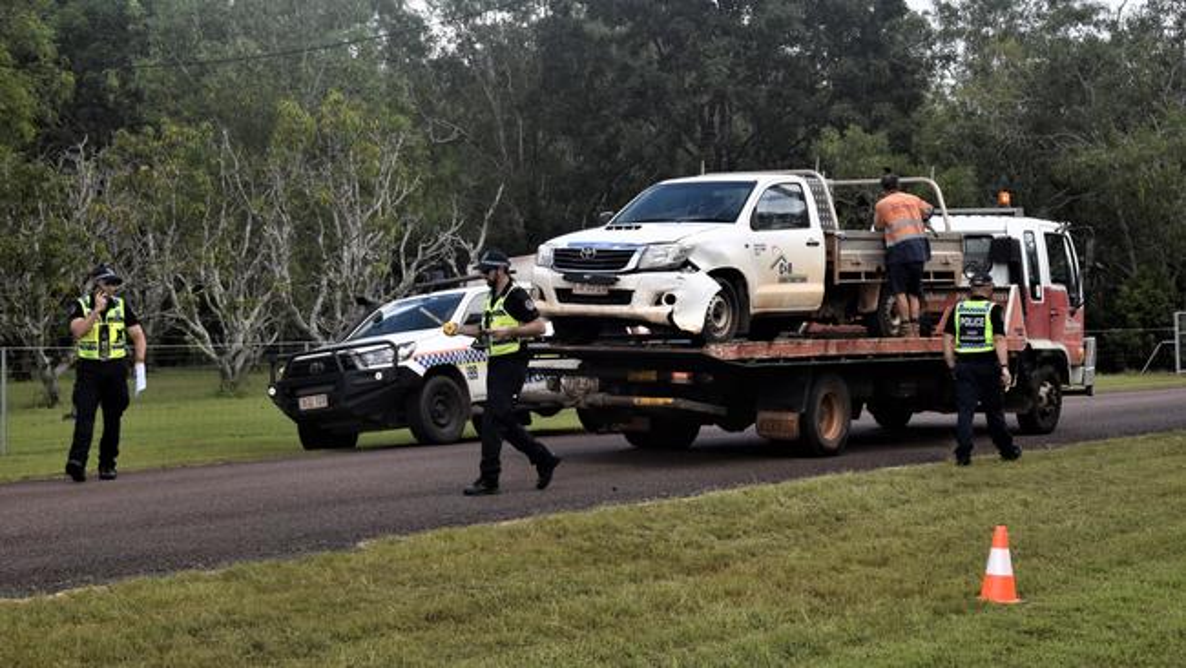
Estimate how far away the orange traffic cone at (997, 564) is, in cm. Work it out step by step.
Edges: (996, 526), (1009, 604)
Real span: about 40.0 cm
Apparent span = sqrt((1009 - 996)^2 + (604 - 526)^2) = 79 px
Focal length: about 1500 px
Distance = focal length * real span / apparent span = 1500 * 40.0 / 79 = 759.5 cm
